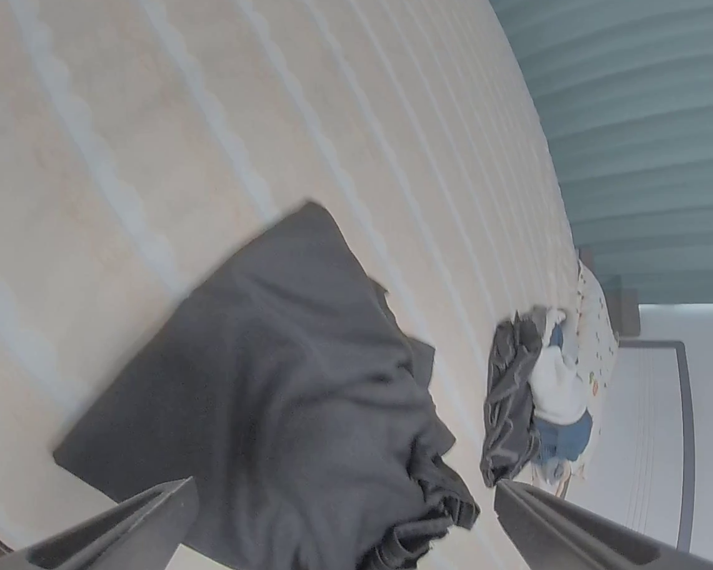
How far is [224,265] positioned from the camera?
0.544ft

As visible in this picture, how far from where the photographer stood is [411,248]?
0.313m

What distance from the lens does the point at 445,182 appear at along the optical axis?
38.4 centimetres

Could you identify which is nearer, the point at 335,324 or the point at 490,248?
the point at 335,324

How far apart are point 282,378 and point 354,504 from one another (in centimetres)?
11.1

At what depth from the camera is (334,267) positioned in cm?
20.5

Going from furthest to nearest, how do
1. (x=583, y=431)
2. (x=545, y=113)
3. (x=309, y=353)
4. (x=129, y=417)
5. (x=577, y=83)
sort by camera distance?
(x=545, y=113) > (x=577, y=83) > (x=583, y=431) > (x=309, y=353) > (x=129, y=417)

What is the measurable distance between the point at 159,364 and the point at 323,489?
0.415 ft

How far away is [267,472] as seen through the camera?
15.5cm

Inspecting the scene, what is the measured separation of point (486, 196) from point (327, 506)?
1.532 feet

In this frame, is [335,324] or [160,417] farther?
[335,324]

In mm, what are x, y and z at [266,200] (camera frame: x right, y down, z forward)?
(-57, -55, 203)

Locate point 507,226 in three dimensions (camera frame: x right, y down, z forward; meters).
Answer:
(0.260, -0.105, 0.538)

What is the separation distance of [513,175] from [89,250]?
697mm

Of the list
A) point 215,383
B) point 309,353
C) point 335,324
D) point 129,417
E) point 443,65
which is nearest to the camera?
point 129,417

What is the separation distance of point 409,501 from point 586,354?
0.903 metres

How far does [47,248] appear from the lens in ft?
0.364

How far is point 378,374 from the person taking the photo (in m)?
0.215

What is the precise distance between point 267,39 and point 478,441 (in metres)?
0.498

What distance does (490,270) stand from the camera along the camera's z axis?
1.503 feet

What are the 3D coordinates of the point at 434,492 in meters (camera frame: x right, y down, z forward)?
(0.067, 0.169, 0.231)

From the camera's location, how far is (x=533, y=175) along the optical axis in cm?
76.2

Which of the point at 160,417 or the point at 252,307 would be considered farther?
the point at 252,307
